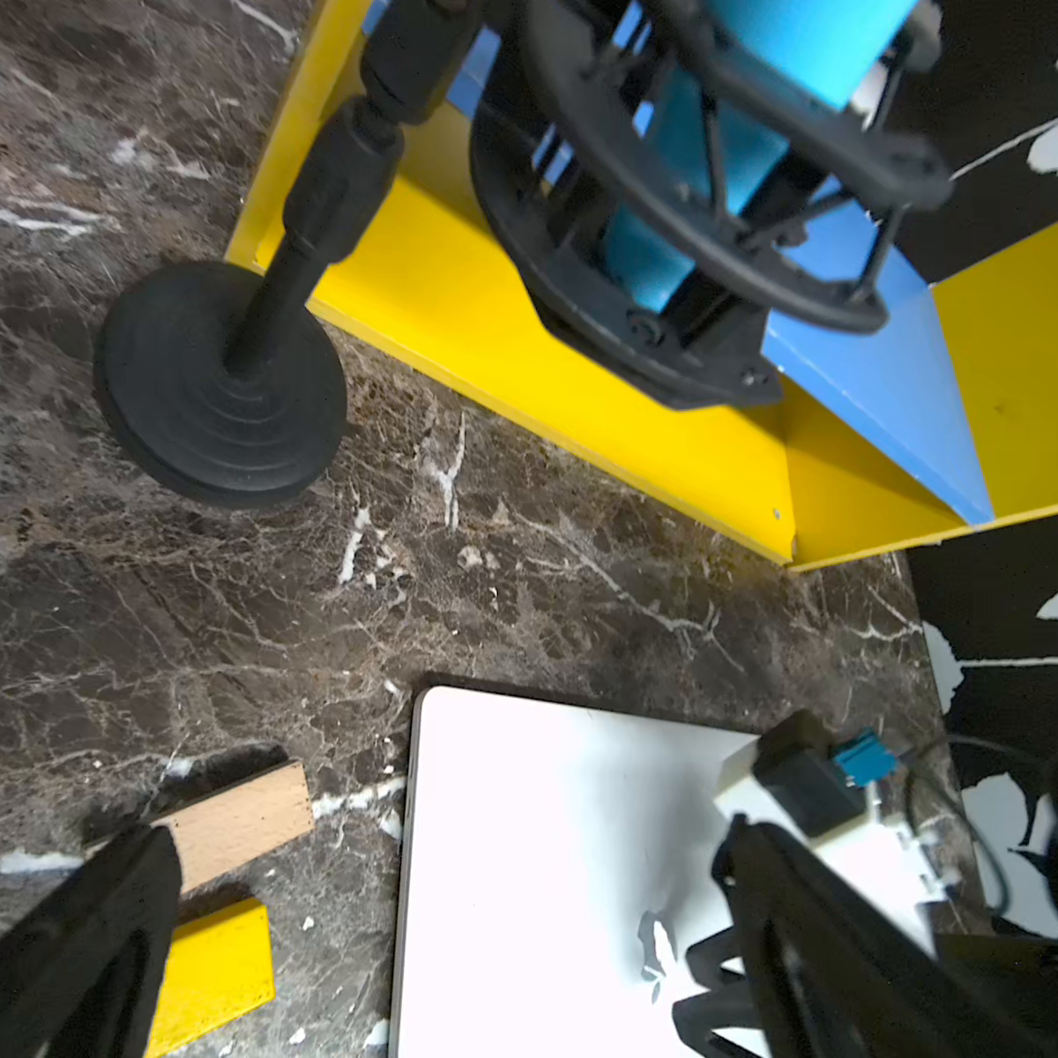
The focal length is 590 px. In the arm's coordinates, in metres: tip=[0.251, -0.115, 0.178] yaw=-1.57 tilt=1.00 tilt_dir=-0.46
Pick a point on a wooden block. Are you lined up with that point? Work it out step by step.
Wooden block: pixel (249, 817)
Spot straight below the gripper: (206, 807)
Error right in the image ≈ 0.015 m
Error up in the image ≈ -0.004 m
Image right, in the arm's axes = (cos(yaw), sin(yaw)) = (cos(-1.57), sin(-1.57)) = (0.001, -1.000)
Image up, in the arm's axes = (-sin(yaw), cos(yaw)) = (1.000, 0.001)
Move = error right * image right + error up * image up = 0.015 * (0.001, -1.000) + (-0.004) * (1.000, 0.001) = (-0.004, -0.015) m
New position = tip + move = (0.251, -0.115) + (-0.004, -0.015) = (0.247, -0.130) m
Distance to move = sqrt((-0.004)^2 + (-0.015)^2) = 0.016 m
Lined up (within 0.02 m)? 0.016 < 0.02, so yes
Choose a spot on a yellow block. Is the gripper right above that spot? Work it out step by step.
Yellow block: pixel (220, 979)
Spot straight below the gripper: (206, 807)
Error right in the image ≈ 0.011 m
Error up in the image ≈ -0.050 m
Image right, in the arm's axes = (cos(yaw), sin(yaw)) = (cos(-1.57), sin(-1.57)) = (0.001, -1.000)
Image up, in the arm's axes = (-sin(yaw), cos(yaw)) = (1.000, 0.001)
Move = error right * image right + error up * image up = 0.011 * (0.001, -1.000) + (-0.050) * (1.000, 0.001) = (-0.050, -0.011) m
New position = tip + move = (0.251, -0.115) + (-0.050, -0.011) = (0.201, -0.126) m
Distance to move = sqrt((-0.050)^2 + (-0.011)^2) = 0.051 m
Lined up (within 0.02 m)? 0.051 >= 0.02, so no
